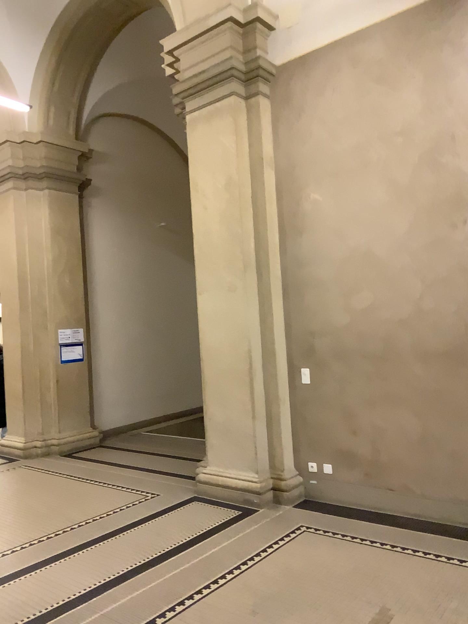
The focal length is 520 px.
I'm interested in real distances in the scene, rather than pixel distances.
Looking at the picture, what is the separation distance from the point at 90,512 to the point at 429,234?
12.6ft

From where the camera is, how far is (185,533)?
13.5ft

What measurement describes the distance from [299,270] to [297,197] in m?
0.71

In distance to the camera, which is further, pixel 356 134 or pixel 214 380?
pixel 214 380

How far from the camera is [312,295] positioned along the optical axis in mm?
4898

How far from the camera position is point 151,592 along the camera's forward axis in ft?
10.7

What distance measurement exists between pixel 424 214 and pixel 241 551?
2975mm

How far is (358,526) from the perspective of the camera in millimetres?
4125

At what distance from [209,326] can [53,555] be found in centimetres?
227

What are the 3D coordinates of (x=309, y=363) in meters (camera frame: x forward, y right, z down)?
(4.94, 0.73, 0.55)

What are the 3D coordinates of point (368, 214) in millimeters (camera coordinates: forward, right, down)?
(4543, 1185, -795)

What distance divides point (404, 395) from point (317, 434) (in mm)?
960

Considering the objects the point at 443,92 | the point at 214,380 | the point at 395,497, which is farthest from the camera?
the point at 214,380

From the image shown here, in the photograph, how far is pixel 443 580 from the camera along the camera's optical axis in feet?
10.5

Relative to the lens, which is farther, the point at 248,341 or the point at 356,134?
the point at 248,341

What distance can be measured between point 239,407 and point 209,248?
1546mm

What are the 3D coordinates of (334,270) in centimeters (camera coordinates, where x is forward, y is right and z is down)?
(476, 93, -32)

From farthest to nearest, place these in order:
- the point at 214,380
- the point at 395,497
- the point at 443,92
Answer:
the point at 214,380
the point at 395,497
the point at 443,92

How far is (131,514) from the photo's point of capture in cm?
462

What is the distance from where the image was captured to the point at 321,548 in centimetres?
373

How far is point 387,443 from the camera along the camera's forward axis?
14.6 feet

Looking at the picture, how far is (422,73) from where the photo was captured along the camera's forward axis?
13.9ft

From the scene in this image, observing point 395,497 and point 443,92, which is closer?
point 443,92
